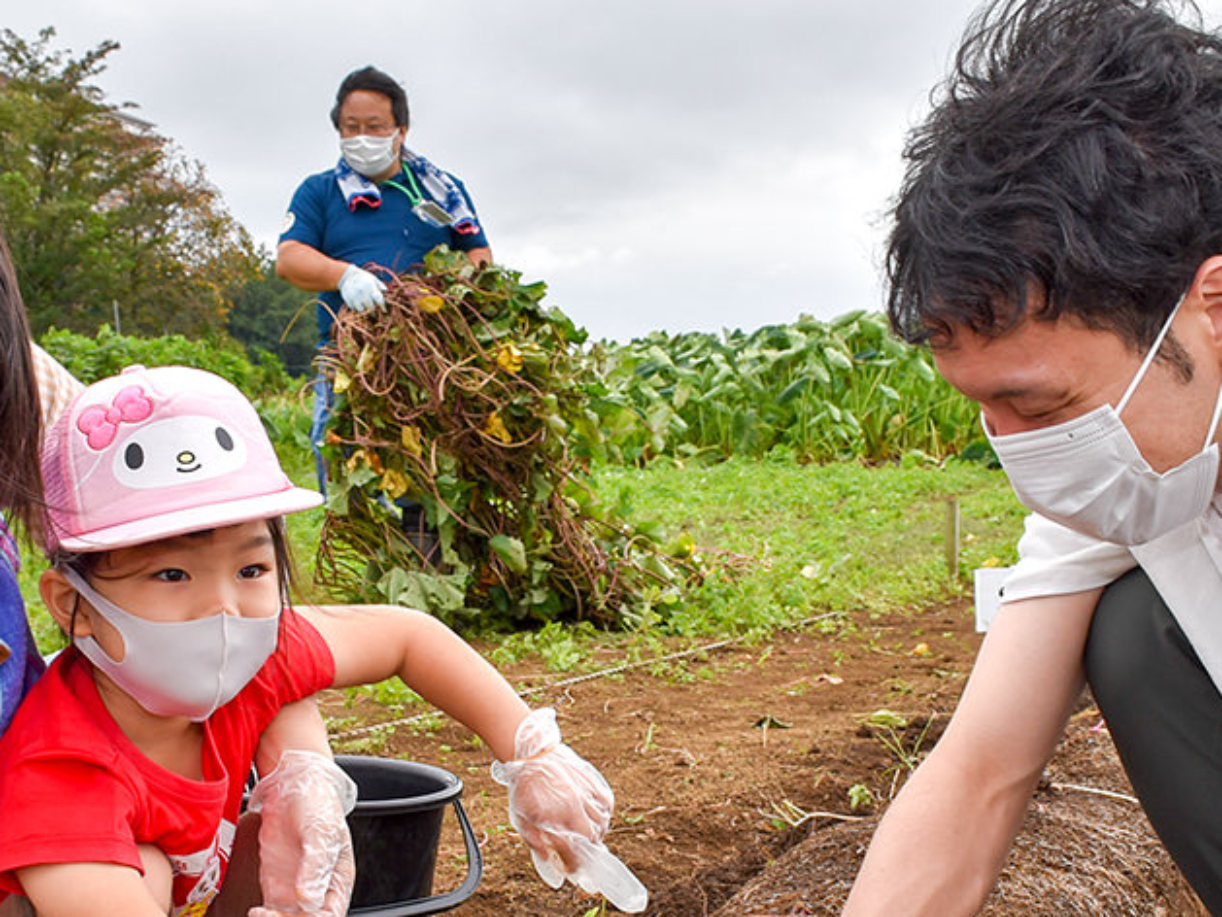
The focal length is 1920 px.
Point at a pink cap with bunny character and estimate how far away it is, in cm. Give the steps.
Pixel: (160, 463)
Edges: (45, 471), (272, 455)
Size in pixels = √((272 - 45)² + (471 - 455)²) = 228 px
Real size ≈ 19.3 cm
Depth = focal length · real size / size in pixels = 1920 · 19.3 / 228 = 162.5 cm
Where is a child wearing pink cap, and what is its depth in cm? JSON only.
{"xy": [173, 764], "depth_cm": 177.3}
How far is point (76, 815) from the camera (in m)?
1.556
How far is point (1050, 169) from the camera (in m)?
1.343
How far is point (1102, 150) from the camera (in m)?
1.333
